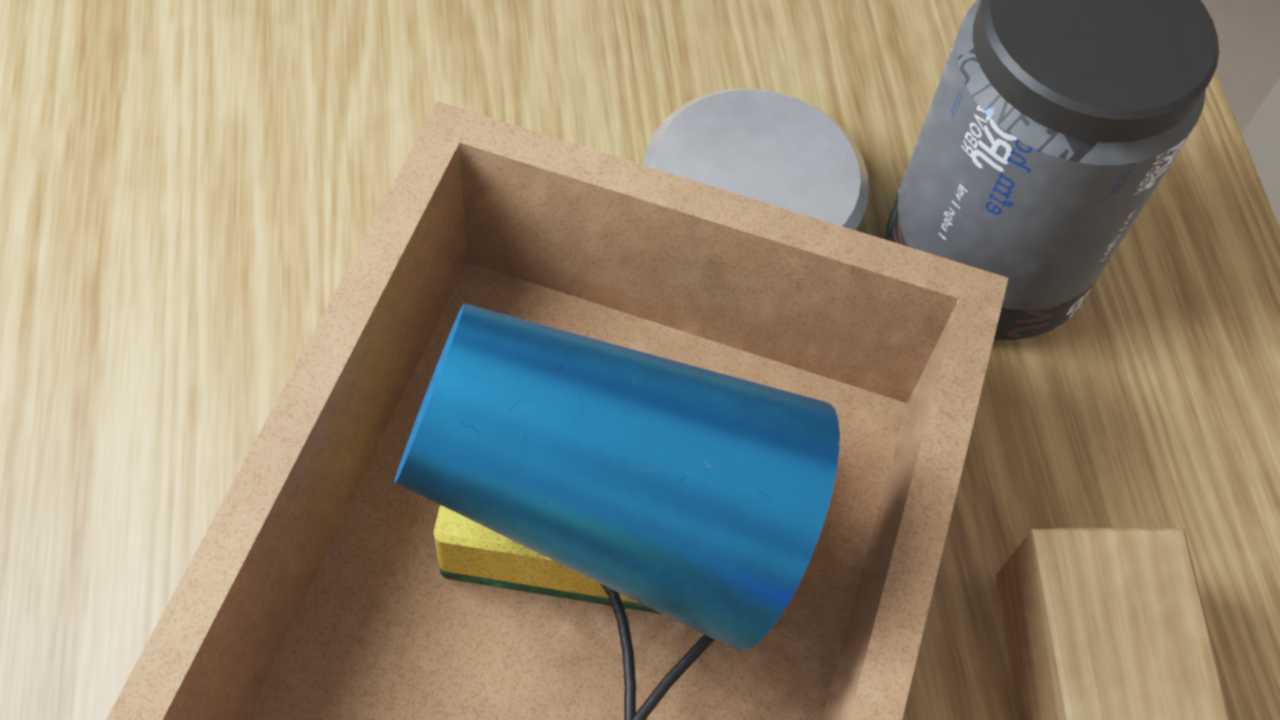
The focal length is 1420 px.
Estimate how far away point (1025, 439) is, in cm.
51.9
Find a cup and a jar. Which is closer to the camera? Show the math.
Cup: at (629, 468), depth: about 37.3 cm
Jar: at (1052, 142), depth: about 44.0 cm
Compare the depths: 37.3 < 44.0
Answer: cup
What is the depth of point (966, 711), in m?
0.466
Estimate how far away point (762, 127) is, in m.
0.538
